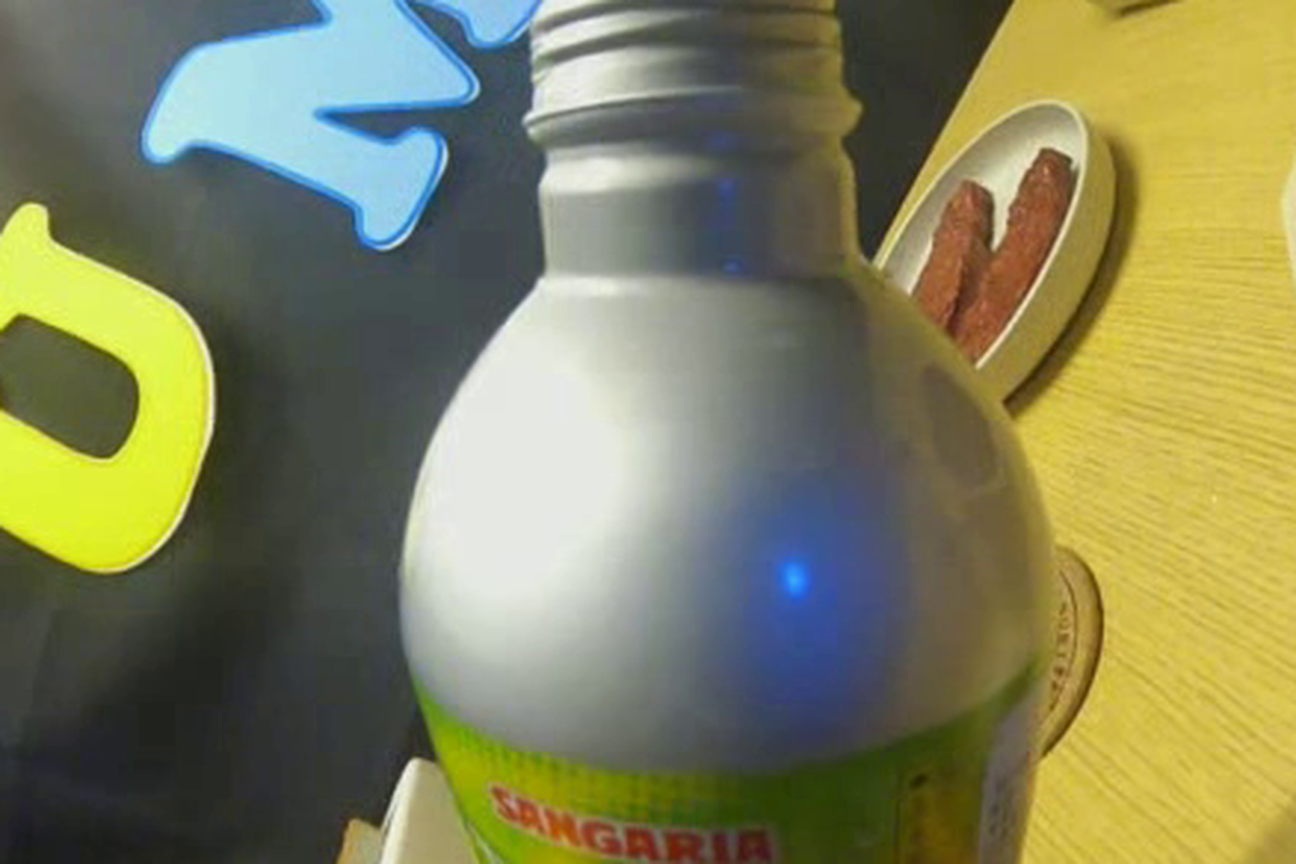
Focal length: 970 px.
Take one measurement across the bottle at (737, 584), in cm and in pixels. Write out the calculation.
Real size ≈ 6.0 cm
Edges: (405, 539), (1050, 627)
Size in pixels = √((1050 - 405)² + (627 - 539)²) = 651 px
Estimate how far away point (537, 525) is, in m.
0.076
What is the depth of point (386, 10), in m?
0.639
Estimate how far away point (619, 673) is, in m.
0.074
